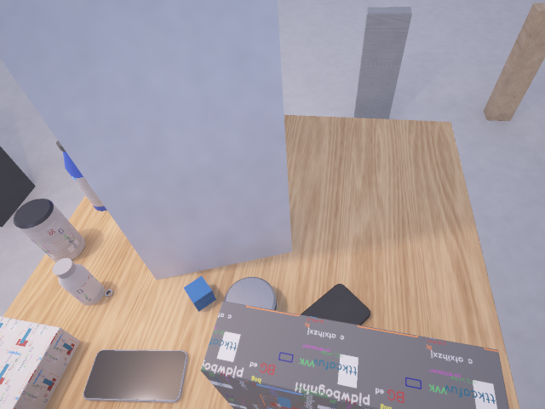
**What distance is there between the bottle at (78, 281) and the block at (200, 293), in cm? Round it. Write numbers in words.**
twenty centimetres

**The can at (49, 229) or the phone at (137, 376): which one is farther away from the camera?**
the can

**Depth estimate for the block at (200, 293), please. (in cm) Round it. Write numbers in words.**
fifty-seven centimetres

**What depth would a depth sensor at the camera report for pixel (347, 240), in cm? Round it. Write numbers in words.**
sixty-five centimetres

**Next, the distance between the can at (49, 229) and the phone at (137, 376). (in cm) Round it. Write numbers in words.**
twenty-nine centimetres

